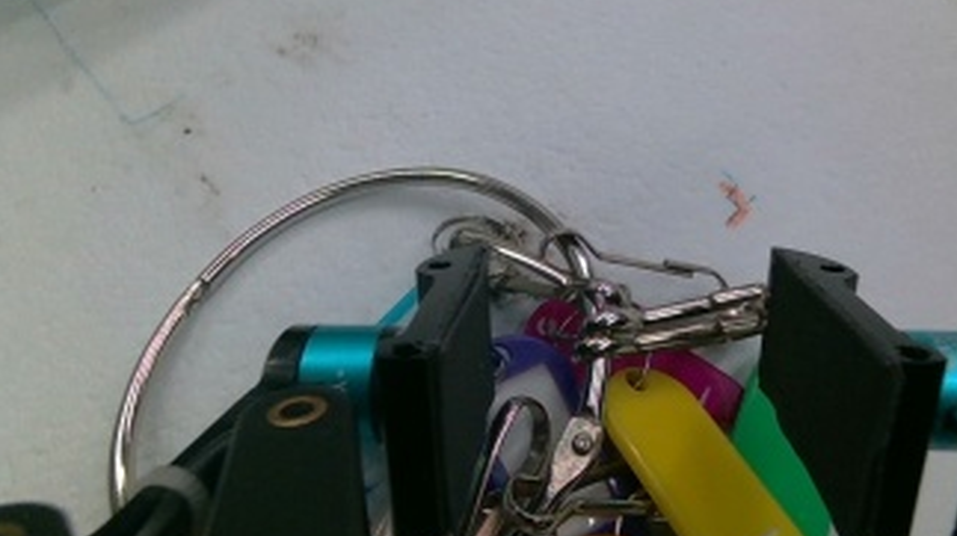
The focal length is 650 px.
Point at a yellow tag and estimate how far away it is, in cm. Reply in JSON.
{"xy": [709, 496], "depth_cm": 10.0}
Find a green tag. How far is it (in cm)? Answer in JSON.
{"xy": [783, 481], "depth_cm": 10.8}
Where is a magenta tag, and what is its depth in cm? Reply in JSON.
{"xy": [715, 389], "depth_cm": 12.0}
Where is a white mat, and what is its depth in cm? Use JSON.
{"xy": [828, 75], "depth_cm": 15.7}
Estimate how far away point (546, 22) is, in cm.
16.0
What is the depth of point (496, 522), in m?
0.103
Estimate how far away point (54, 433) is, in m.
0.119
